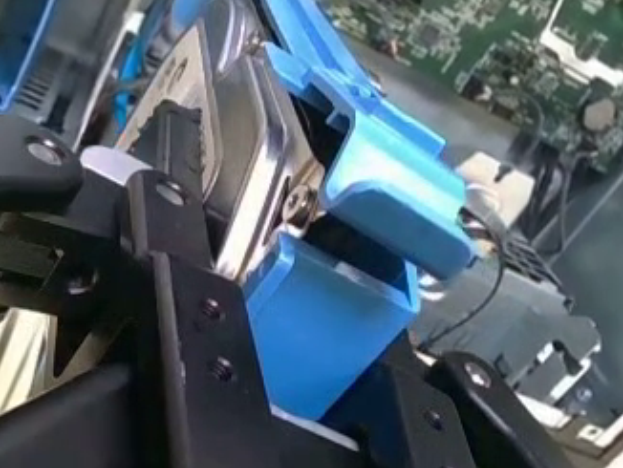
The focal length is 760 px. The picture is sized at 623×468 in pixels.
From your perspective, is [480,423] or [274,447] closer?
[274,447]

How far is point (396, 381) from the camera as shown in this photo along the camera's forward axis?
0.371 ft

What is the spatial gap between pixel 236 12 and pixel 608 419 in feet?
1.18

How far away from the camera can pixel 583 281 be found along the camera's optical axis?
524mm

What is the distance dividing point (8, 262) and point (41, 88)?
28.4 centimetres

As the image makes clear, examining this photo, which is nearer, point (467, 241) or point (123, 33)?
point (467, 241)

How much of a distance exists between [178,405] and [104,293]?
0.04 metres

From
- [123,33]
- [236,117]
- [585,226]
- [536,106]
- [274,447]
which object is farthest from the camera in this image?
[585,226]

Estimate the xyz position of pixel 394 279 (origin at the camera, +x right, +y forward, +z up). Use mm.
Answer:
(13, 122, -7)

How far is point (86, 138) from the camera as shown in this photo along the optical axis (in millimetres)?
317

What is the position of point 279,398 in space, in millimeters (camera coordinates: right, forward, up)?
(-5, 121, -26)

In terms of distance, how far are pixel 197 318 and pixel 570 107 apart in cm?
45.2

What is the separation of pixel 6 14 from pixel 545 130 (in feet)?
1.10

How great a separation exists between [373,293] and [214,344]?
0.03 m

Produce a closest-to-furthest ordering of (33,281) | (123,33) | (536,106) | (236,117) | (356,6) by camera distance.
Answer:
(33,281) < (236,117) < (123,33) < (356,6) < (536,106)

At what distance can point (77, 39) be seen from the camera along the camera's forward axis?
41.8cm

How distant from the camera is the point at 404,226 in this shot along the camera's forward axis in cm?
11.3

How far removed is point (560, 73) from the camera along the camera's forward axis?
48.8 cm

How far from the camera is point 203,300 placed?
0.10 metres

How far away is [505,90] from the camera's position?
1.589 feet

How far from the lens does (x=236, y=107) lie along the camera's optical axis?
0.483 ft

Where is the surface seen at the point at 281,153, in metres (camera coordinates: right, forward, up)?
(-0.005, 0.128, 0.013)

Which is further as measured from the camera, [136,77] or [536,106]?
[536,106]
